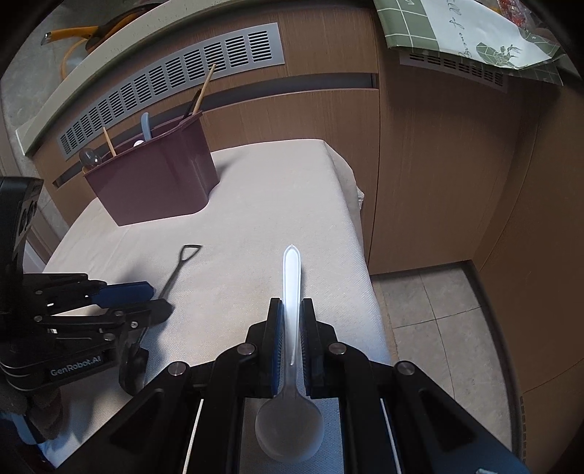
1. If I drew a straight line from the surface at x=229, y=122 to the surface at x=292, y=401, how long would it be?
402 mm
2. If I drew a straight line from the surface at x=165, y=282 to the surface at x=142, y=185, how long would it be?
129 mm
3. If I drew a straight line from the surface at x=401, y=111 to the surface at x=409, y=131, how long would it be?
43 mm
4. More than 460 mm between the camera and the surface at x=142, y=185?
Nope
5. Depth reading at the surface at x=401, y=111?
311 mm
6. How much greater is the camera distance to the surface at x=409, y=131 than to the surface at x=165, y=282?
153 mm
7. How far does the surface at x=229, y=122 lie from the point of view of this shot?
342 mm
